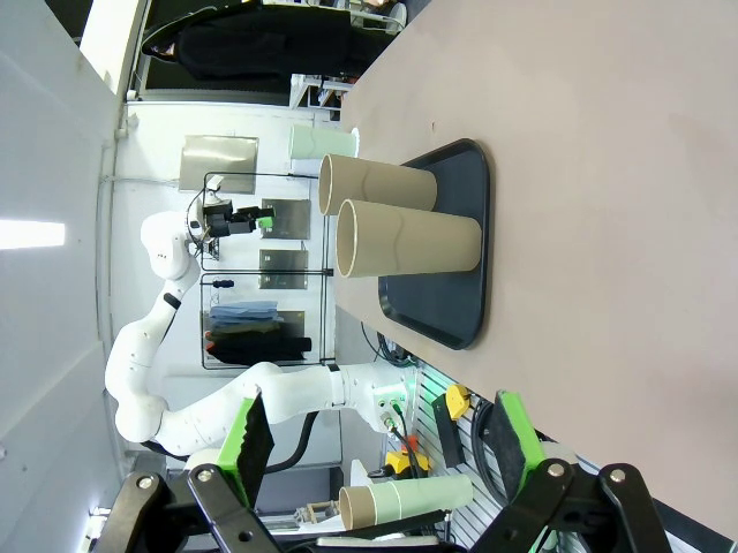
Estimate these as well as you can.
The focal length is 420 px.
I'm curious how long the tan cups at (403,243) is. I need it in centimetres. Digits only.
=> 17.1
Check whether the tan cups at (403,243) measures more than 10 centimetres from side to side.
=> No
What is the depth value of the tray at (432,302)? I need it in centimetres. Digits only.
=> 59.9
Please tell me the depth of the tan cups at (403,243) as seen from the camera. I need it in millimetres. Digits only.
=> 436
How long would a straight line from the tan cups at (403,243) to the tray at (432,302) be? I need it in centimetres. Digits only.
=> 18.5
